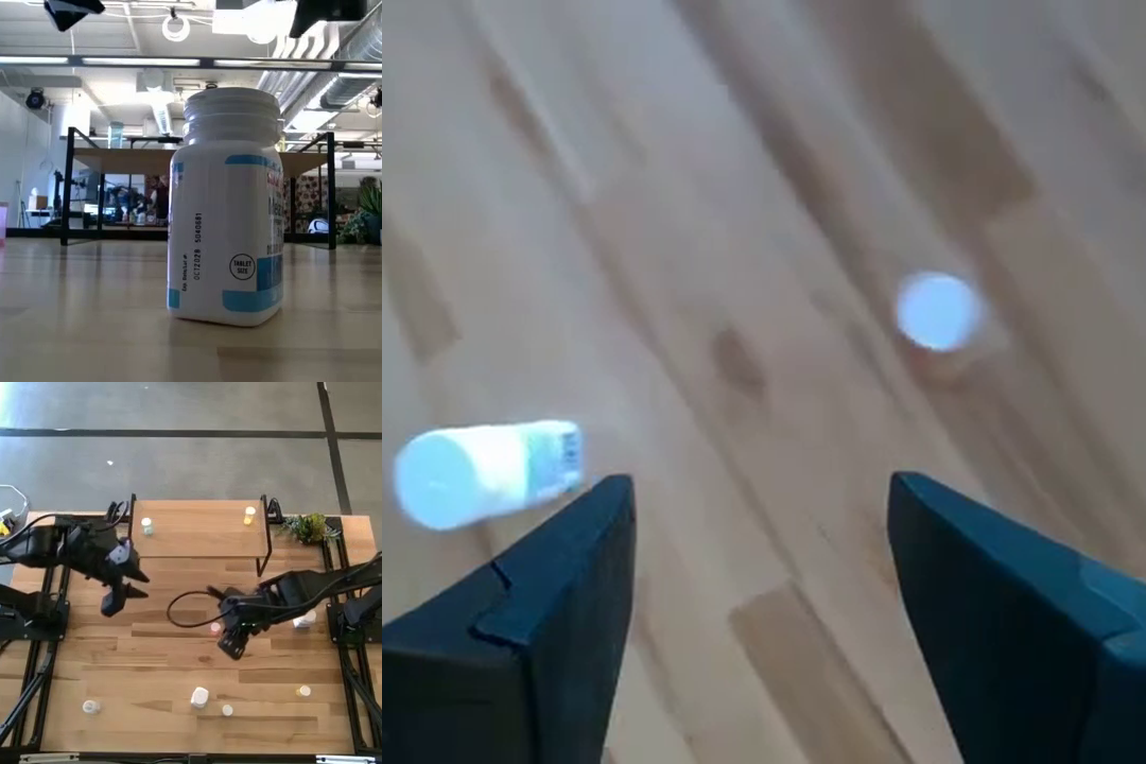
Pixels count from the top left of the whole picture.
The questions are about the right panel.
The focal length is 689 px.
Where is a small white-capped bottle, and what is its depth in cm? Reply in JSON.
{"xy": [936, 312], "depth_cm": 30.0}
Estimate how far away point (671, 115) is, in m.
0.330
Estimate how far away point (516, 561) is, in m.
0.073
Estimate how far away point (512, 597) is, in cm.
6.5
